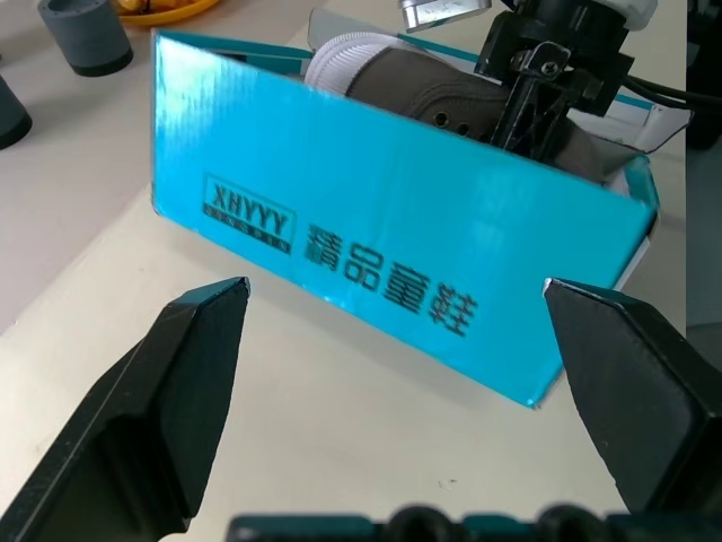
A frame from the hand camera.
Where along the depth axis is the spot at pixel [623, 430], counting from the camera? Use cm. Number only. 7.3
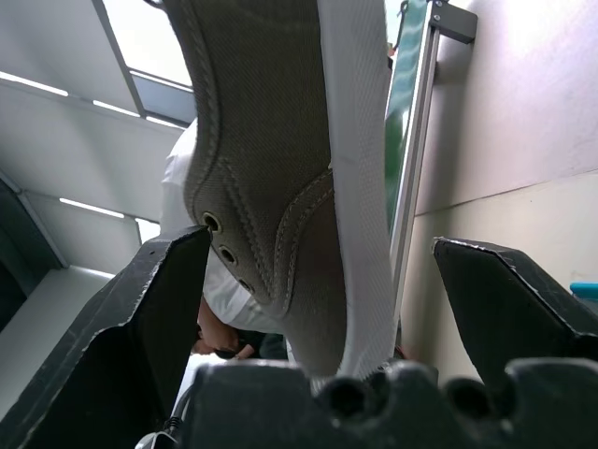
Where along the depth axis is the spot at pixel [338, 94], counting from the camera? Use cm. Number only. 8.5
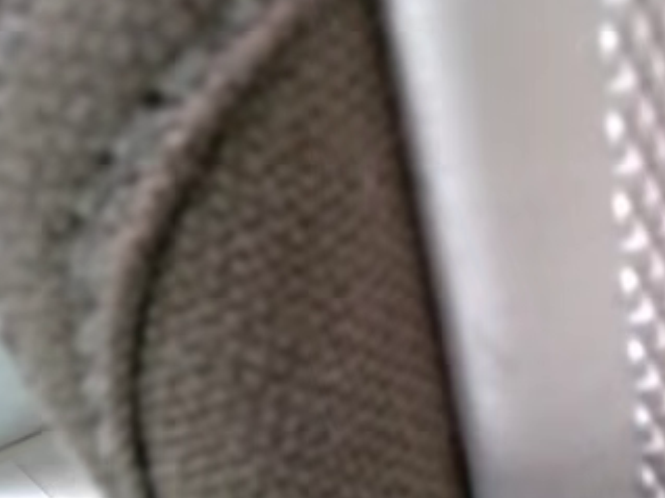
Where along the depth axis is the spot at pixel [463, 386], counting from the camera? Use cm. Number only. 6.7
